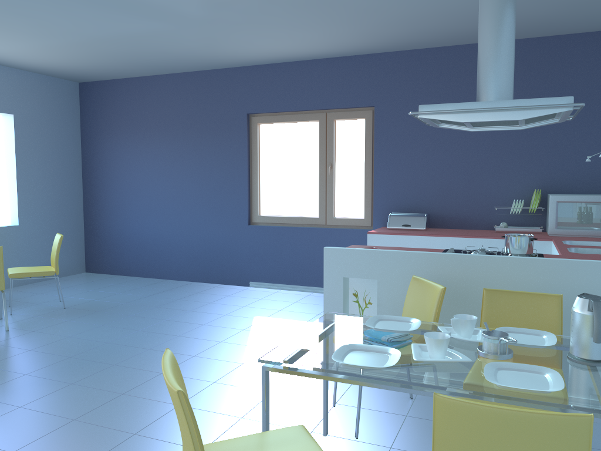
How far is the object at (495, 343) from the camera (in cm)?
187.0
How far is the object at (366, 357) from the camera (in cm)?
180.7
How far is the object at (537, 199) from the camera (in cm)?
464.4
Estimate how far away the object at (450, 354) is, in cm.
184.0
